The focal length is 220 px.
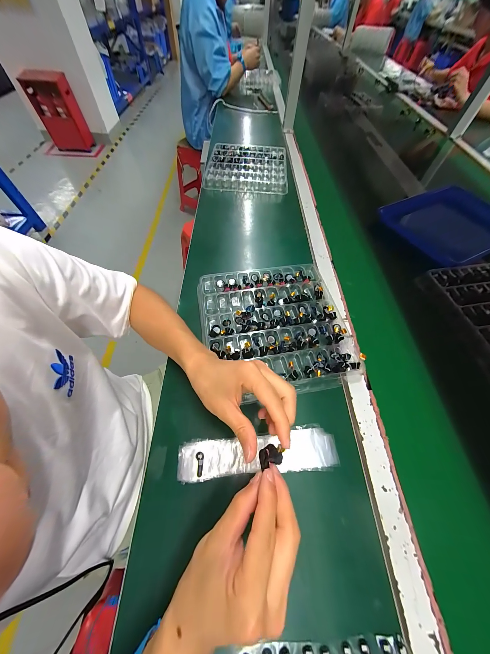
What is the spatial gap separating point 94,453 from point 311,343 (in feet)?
1.30

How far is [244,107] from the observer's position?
1.05m

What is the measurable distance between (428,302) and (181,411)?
555mm

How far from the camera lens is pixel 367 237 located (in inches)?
26.00

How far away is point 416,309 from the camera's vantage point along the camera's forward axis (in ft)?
1.65

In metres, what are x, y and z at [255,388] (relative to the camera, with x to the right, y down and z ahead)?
(0.010, 0.063, 0.222)

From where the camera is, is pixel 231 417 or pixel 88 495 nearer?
pixel 231 417

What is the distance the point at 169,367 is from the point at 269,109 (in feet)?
4.36

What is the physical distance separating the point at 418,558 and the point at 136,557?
337 mm

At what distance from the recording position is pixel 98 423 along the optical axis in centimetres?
35.5

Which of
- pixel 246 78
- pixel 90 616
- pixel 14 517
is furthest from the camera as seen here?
pixel 246 78

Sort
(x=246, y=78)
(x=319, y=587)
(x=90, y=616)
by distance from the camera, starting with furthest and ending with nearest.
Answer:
(x=246, y=78)
(x=90, y=616)
(x=319, y=587)

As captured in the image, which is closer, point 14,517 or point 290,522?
point 290,522

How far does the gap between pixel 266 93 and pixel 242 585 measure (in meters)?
1.98

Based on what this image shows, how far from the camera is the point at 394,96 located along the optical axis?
51.92 inches

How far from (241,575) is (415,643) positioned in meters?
0.24

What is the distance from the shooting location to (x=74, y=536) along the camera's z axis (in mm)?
300

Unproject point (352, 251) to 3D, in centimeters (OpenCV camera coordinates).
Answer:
(34.6, -24.4, 69.8)

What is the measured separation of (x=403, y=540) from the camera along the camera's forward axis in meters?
0.26

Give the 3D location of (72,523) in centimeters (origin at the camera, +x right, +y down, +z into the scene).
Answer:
(-23.9, 27.2, 30.1)

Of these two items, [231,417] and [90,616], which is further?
[90,616]

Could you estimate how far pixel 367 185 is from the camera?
4.456 feet

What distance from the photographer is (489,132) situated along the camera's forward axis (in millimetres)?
1145
